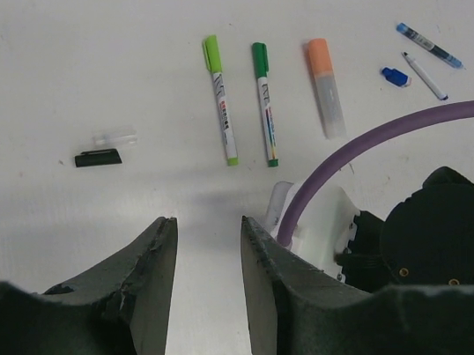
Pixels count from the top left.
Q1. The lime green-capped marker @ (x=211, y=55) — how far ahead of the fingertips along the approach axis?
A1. 0.257 m

